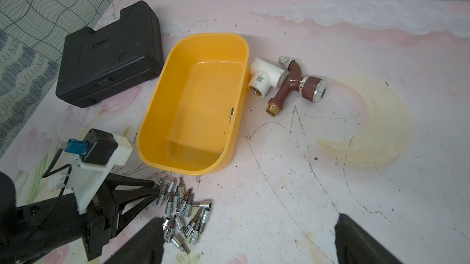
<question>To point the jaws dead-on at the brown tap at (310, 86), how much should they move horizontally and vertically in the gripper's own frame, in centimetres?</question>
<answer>right by 10.1 cm, then up by 0.2 cm</answer>
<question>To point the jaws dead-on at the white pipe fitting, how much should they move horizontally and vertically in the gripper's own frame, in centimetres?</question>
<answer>right by 3.6 cm, then up by 0.9 cm</answer>
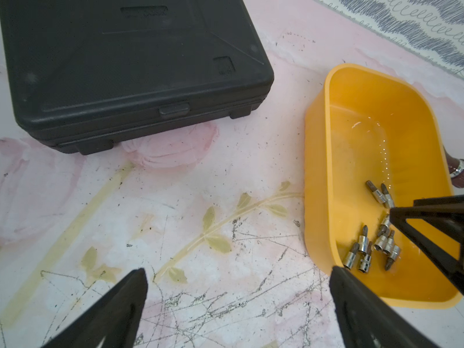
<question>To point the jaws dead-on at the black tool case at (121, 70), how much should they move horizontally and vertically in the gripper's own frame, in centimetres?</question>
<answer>left by 10.1 cm, then up by 8.3 cm</answer>
